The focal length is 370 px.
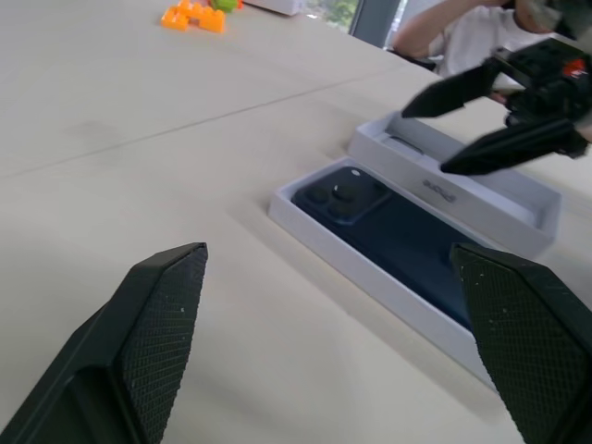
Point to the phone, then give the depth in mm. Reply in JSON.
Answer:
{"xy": [393, 236], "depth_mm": 219}

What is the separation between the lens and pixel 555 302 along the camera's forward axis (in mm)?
66

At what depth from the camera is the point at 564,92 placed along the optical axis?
0.704ft

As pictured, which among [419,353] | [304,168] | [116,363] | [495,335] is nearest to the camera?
[116,363]

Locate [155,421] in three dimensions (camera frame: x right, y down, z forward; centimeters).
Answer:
(-2.6, 3.8, 6.8)

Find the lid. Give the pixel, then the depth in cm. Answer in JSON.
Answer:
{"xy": [504, 198], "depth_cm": 31.5}

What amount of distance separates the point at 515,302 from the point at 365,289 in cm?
12.9

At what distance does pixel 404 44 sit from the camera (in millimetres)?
961

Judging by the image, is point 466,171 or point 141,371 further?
point 466,171

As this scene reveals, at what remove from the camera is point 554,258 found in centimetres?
26.8

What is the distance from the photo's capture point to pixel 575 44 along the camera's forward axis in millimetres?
226

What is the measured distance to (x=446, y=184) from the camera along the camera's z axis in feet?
0.91

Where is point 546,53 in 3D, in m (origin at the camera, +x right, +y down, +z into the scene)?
(0.171, -0.114, 0.242)

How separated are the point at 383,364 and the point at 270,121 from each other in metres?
0.23

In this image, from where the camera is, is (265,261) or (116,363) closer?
(116,363)

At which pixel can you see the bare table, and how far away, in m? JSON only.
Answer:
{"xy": [112, 139], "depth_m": 0.255}

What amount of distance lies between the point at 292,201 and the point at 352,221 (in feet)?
0.13

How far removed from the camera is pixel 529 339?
0.07 meters

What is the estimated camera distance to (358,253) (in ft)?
0.65

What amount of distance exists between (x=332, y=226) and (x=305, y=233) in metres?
0.02

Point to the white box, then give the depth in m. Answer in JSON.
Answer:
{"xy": [319, 236], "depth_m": 0.209}
